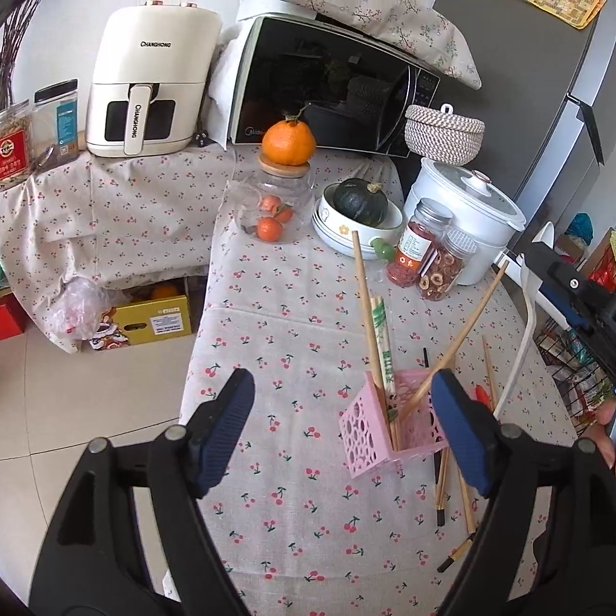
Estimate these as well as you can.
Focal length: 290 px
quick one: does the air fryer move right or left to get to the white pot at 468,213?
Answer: right
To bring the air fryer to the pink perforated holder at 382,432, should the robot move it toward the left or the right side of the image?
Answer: right
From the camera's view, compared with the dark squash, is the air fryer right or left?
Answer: left
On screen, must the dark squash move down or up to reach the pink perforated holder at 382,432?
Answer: down
